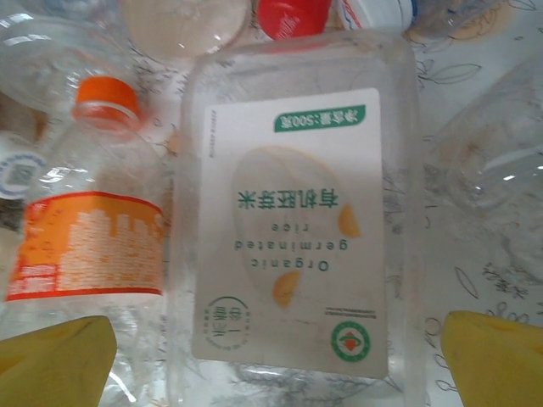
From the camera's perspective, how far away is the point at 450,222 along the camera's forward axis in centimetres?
14.0

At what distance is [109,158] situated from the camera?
0.491 feet

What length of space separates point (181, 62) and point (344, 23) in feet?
0.293

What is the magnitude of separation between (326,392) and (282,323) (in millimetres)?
64

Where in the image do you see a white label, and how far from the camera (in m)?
(297, 229), 0.104 m

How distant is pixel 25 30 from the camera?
0.153 meters

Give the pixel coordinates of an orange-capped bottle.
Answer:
(93, 236)

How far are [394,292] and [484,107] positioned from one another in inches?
3.56

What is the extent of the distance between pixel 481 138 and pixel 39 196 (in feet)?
0.623

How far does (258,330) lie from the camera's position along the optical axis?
102 mm

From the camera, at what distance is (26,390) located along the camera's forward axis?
0.206ft

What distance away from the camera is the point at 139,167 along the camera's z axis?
160 millimetres

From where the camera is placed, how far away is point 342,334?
9.5 cm

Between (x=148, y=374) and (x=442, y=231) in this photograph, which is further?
(x=148, y=374)

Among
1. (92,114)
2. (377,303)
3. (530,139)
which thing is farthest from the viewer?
(92,114)

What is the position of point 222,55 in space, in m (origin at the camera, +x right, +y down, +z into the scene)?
(-0.028, -0.081, 0.180)

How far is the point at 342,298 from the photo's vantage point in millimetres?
97

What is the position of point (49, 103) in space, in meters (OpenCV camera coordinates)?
(-0.127, -0.057, 0.185)

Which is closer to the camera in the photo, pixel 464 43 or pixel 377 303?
pixel 377 303
